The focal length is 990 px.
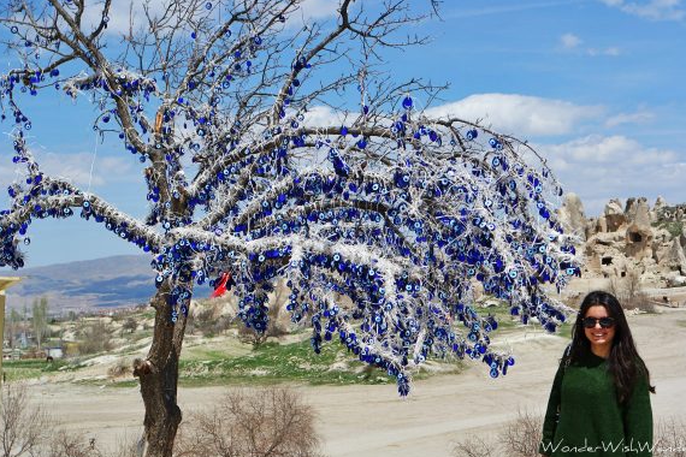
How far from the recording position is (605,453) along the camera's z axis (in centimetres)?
482

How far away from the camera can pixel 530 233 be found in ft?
27.5

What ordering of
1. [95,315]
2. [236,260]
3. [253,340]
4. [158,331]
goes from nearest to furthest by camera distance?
[236,260]
[158,331]
[253,340]
[95,315]

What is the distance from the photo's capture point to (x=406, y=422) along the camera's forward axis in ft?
71.0

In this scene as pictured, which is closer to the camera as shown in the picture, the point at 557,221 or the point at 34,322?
the point at 557,221

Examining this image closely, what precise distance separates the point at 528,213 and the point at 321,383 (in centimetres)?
1965

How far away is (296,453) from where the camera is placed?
45.9 ft

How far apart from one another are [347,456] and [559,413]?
1300 cm

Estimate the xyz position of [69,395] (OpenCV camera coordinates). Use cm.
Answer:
(-819, 499, 2951)

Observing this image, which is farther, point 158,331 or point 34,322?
point 34,322

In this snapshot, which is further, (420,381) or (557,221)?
(420,381)

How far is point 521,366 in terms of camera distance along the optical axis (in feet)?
96.2

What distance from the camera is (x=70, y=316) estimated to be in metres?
79.5

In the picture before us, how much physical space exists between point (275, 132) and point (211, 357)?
25465 mm

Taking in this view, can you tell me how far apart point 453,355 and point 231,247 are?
263 centimetres

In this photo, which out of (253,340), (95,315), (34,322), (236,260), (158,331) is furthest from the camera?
(95,315)

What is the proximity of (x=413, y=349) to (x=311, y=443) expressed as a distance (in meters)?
6.33

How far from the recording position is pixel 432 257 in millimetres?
8522

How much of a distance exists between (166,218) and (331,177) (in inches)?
63.7

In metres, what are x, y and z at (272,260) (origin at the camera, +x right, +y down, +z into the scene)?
(-0.59, 0.27, 8.28)

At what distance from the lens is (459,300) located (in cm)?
869

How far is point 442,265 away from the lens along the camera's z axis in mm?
8522

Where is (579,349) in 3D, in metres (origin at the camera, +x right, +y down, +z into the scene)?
(1.20, 0.61, 4.99)
